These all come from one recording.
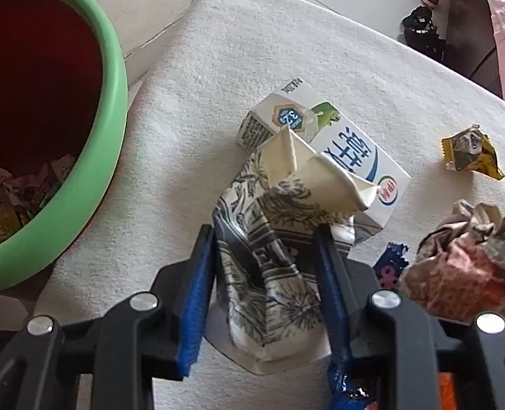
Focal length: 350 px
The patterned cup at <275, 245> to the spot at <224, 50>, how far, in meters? 0.221 meters.
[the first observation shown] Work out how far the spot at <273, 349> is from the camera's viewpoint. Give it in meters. 0.103 meters.
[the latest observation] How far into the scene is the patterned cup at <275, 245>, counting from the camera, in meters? 0.108 meters.
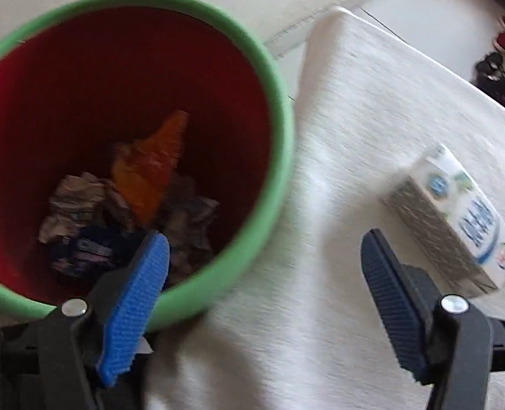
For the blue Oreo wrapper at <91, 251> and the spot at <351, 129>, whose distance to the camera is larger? The blue Oreo wrapper at <91, 251>.
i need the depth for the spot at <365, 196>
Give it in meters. 0.247 meters.
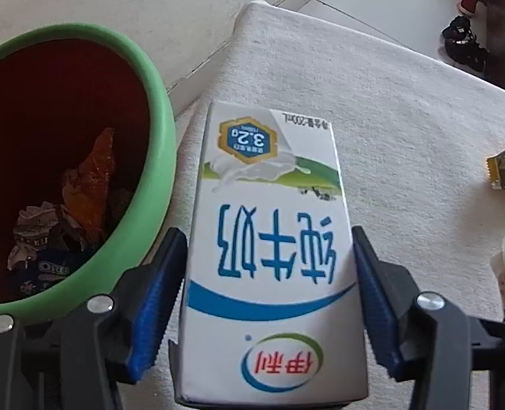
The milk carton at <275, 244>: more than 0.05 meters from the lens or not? Yes.
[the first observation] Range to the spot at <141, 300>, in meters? 0.084 meters.
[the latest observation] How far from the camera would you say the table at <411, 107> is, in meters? 0.303 meters.
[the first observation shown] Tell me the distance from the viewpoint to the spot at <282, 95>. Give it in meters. 0.219 meters.
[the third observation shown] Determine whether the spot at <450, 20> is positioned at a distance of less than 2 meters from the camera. Yes.
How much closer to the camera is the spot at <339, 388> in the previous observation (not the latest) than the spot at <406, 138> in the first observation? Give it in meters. 0.106 meters.
